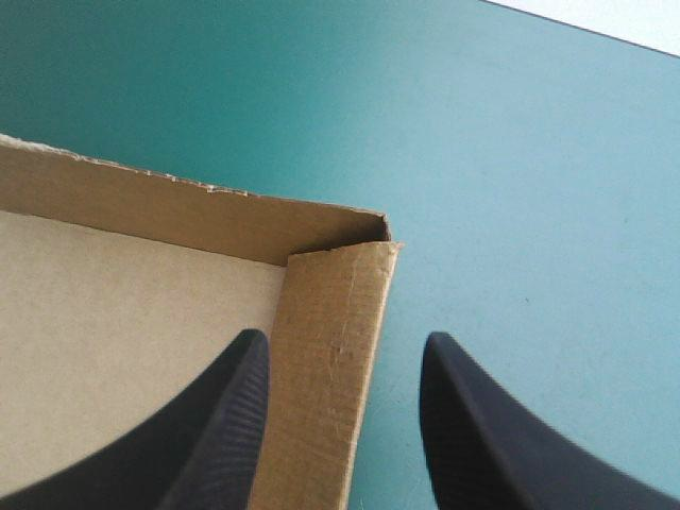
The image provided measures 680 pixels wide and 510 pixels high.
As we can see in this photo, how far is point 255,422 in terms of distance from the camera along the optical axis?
0.107 metres

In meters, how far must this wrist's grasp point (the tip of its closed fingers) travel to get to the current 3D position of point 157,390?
0.223

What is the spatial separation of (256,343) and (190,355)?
0.224m

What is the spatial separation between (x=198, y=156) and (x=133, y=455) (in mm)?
312

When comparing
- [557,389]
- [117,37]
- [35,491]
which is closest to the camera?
[35,491]

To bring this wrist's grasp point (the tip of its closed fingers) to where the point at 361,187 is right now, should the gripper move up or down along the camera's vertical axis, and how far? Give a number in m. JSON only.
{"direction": "up", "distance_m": 0.061}

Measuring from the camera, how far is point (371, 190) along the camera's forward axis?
0.354 m

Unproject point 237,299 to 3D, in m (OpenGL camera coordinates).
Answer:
(-0.063, -0.043, -0.325)

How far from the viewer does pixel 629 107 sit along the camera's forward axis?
0.370 metres

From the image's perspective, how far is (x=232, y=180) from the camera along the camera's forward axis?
0.358 m

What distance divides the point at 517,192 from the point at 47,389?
0.315 m

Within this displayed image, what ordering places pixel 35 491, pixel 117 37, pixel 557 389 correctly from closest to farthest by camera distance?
1. pixel 35 491
2. pixel 557 389
3. pixel 117 37

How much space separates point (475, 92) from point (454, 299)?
150 mm

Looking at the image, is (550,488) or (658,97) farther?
(658,97)

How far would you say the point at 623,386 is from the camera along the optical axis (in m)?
0.314

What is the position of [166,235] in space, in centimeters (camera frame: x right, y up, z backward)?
(-10.3, -0.3, -31.4)

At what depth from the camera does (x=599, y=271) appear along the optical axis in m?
0.335

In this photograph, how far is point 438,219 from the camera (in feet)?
1.139

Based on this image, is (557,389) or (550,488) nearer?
(550,488)

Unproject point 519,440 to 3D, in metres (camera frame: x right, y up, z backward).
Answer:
(0.026, -0.030, -0.077)

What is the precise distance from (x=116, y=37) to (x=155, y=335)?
8.95 inches

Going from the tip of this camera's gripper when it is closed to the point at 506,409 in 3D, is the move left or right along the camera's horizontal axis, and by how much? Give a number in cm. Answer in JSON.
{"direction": "right", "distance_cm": 2.6}

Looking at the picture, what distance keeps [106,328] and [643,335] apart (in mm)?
325

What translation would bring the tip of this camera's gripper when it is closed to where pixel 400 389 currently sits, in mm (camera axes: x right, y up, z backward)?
(35, -63, -193)

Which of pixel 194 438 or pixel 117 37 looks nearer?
pixel 194 438

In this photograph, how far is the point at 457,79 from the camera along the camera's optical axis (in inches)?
14.96

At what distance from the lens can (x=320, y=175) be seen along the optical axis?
35.8 centimetres
